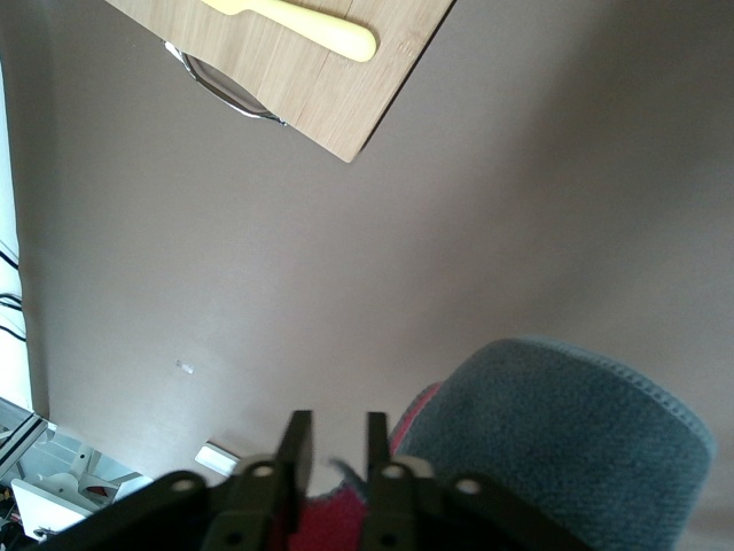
1. From the viewpoint of this shot, is pixel column 122, row 428 under 200 centimeters away? Reply YES or NO.
YES.
2. From where this photo was taken, how far away is pixel column 547, row 107?
Pixel column 547, row 107 is at a depth of 30.9 centimeters.
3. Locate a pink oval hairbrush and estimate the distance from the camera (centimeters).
This photo doesn't show any pink oval hairbrush.
4. Where in the image do you see the cloth, and how far from the camera (in centimeters)?
column 574, row 460, 14.3 centimeters
